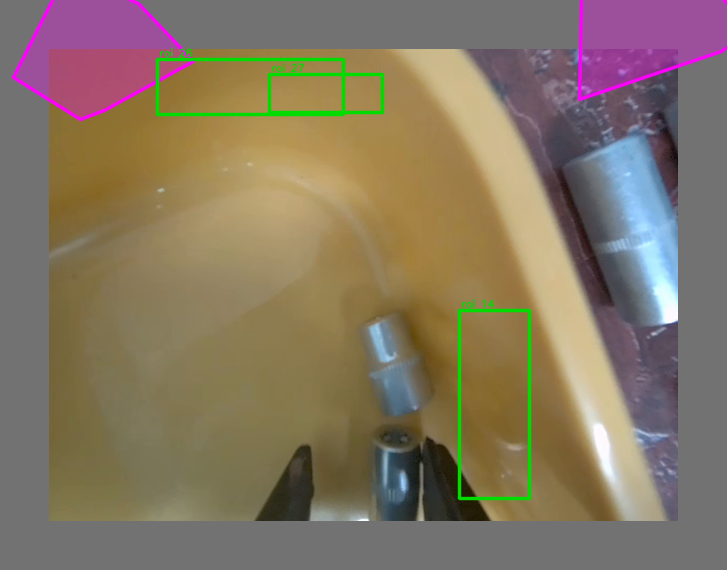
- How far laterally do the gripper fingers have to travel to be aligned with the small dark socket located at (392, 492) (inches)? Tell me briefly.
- For the small dark socket located at (392, 492): 0.2 in right.
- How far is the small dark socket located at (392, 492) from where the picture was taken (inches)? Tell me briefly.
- 3.5 in from the camera.
